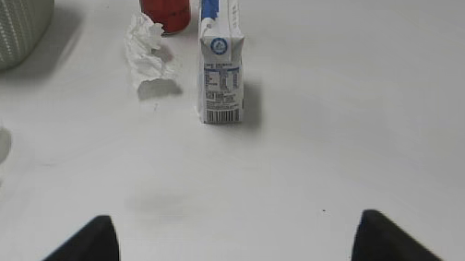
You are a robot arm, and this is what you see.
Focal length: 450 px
If this photo were placed immediately to the left of another photo, would the tissue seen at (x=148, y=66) be closer to the join than to this photo's outer edge?
No.
If a tool sits on the right side of the tissue in the camera's view and pushes it sideways, will the tissue move away from the gripper?
Yes.
